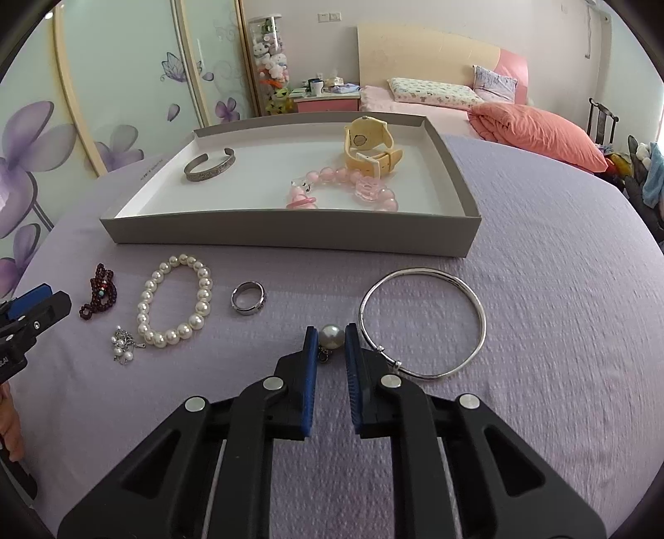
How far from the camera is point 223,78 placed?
124.2 cm

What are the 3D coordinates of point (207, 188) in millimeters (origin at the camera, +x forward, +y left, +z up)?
(238, 131, 86)

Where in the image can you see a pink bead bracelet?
[344, 189]

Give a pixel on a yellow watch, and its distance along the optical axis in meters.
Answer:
[369, 145], 0.254 meters

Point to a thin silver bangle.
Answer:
[423,324]

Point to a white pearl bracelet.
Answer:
(176, 304)

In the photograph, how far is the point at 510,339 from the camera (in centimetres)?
11.7

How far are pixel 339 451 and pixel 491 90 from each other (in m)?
2.29

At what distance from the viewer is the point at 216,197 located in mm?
224

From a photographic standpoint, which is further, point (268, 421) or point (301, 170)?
point (301, 170)

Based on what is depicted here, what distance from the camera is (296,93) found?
1.56 m

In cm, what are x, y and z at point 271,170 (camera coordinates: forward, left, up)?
(24.5, 6.2, 10.2)

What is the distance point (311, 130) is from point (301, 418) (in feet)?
1.03

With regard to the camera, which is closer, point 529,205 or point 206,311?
point 206,311

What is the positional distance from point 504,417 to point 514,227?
0.16 meters

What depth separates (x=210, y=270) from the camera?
16.6 cm

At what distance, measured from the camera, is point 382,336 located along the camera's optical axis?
12.9cm

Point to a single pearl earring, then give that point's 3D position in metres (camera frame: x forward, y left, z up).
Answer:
[330,336], at (0.122, 0.000, -0.033)

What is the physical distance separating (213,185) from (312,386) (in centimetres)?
23.8

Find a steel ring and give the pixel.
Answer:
(247, 299)

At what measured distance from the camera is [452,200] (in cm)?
17.8

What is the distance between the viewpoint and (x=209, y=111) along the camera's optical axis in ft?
3.91

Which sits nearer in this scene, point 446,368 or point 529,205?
point 446,368
